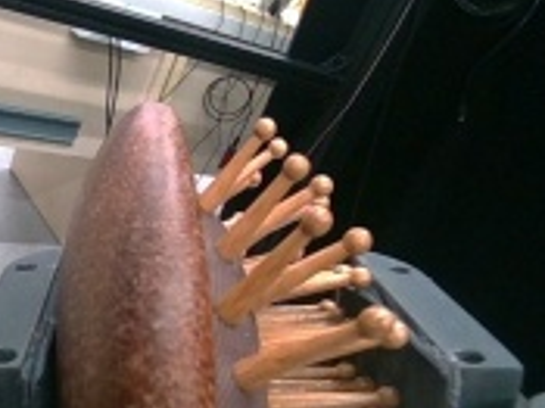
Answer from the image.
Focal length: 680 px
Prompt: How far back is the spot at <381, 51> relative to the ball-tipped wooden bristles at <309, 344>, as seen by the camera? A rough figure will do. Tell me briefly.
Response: About 1235 mm further away.

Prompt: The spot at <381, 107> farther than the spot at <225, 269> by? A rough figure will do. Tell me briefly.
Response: Around 1294 mm deeper.

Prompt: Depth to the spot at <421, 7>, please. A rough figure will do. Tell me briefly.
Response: Somewhere near 1332 mm.

